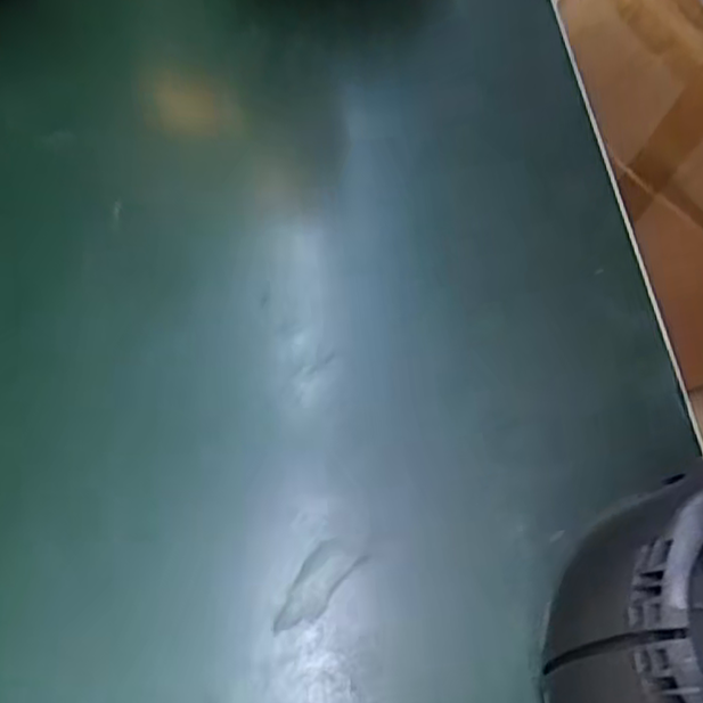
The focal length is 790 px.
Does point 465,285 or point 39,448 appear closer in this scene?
point 39,448

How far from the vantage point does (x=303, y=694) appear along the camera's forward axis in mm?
279

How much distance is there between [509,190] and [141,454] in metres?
0.231

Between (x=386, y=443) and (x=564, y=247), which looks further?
(x=564, y=247)

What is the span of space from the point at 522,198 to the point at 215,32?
0.314m

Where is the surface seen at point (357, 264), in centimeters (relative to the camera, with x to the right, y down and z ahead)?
(0.3, -4.3, 39.5)

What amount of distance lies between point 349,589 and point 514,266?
0.598 feet

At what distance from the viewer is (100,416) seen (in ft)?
1.150

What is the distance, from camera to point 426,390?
35.8cm

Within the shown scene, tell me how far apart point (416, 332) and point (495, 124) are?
0.474 feet

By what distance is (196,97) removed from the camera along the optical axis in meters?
0.652

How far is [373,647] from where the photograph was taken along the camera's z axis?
0.288 m

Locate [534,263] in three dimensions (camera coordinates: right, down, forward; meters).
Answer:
(0.092, -0.044, 0.393)

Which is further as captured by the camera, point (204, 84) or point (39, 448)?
point (204, 84)

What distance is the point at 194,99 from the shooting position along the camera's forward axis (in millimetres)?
653

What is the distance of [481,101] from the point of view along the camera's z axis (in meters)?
0.450

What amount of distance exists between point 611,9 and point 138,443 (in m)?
0.731

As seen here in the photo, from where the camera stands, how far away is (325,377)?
0.356 meters

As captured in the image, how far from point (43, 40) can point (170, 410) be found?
1.263ft

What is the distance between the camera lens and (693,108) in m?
0.791

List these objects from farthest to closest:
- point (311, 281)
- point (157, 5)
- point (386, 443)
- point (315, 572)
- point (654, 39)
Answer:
point (654, 39) > point (157, 5) > point (311, 281) > point (386, 443) > point (315, 572)

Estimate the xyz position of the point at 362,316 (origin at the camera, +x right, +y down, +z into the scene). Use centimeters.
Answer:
(0.6, -1.7, 37.8)

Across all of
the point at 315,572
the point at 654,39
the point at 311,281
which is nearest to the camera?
the point at 315,572
